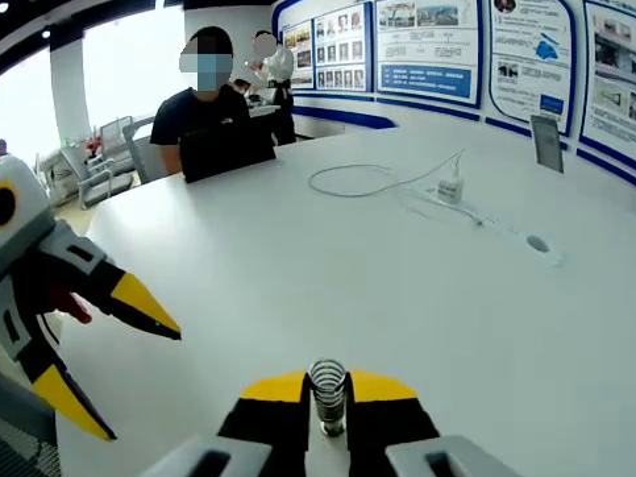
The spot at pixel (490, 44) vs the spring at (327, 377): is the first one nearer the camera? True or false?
False.
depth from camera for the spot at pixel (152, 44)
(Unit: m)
2.849 metres.
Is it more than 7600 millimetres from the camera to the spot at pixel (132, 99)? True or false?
False.
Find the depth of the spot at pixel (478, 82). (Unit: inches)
64.5 inches.
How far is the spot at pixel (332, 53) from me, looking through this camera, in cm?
288.1 centimetres.
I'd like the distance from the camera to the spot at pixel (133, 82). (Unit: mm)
2982 millimetres.
